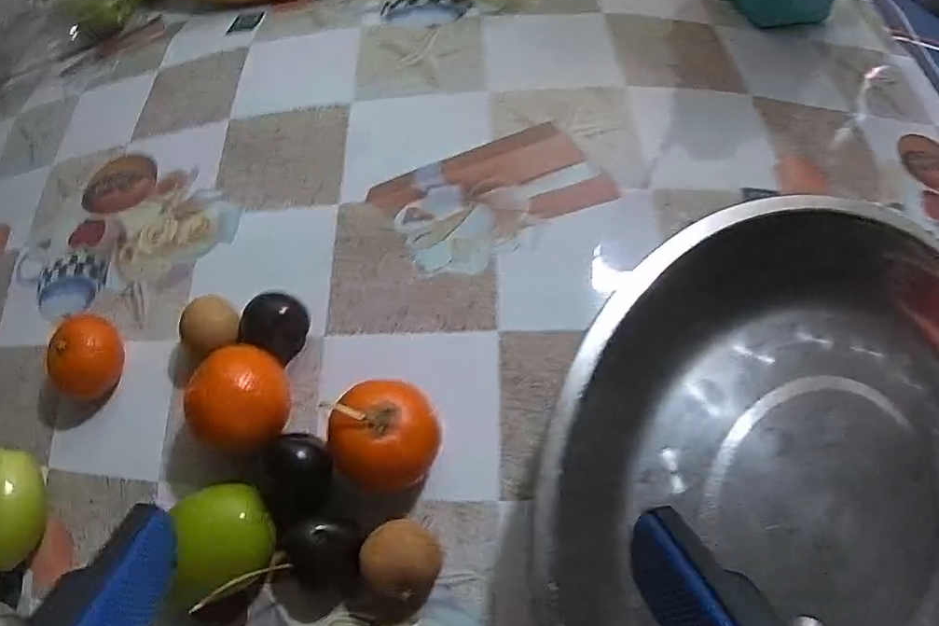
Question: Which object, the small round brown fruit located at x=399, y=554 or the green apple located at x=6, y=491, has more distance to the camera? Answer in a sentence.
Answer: From the camera's viewpoint, the farther of the small round brown fruit located at x=399, y=554 and the green apple located at x=6, y=491 is the green apple.

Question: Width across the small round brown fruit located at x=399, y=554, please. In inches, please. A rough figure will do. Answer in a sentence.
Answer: In reality, the small round brown fruit located at x=399, y=554 is 1 inch wide.

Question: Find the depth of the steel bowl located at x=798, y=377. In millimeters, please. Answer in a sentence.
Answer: The steel bowl located at x=798, y=377 lies at roughly 178 millimeters from the camera.

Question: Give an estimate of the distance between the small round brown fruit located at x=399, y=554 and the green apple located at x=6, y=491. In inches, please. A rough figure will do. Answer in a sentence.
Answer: The distance of the small round brown fruit located at x=399, y=554 from the green apple located at x=6, y=491 is about 6 inches.

